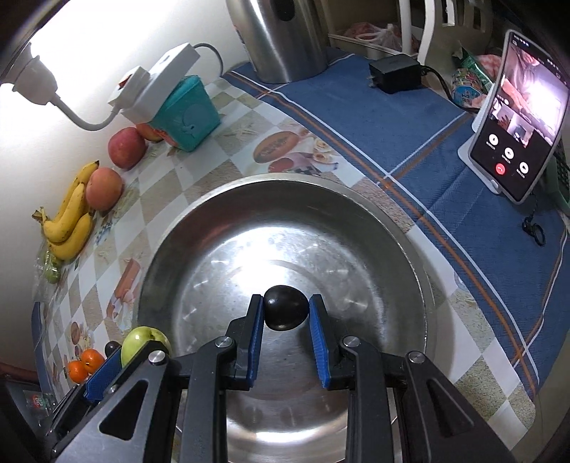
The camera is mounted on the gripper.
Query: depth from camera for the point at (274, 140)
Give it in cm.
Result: The camera is 22.3 cm from the point at (274, 140).
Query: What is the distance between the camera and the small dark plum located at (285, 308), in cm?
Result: Close to 11.5 cm.
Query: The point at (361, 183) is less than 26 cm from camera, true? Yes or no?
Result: Yes
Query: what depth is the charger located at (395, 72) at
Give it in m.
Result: Estimated at 0.184 m.
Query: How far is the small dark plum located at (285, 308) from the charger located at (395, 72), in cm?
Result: About 29.6 cm apart.
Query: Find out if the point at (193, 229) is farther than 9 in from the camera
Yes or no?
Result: No
